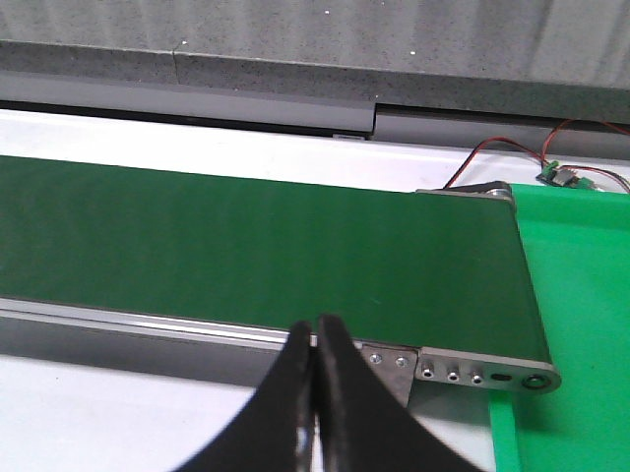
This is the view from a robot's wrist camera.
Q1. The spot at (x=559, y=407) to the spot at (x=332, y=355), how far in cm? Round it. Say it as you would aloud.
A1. Thirty centimetres

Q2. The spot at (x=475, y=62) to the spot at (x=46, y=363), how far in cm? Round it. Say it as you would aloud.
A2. Forty-eight centimetres

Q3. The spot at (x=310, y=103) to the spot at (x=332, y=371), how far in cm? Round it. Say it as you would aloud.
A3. Fifty centimetres

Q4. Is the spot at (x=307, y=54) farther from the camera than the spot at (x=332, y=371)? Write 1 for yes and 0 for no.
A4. 1

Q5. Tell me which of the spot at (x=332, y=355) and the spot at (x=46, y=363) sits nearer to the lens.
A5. The spot at (x=332, y=355)

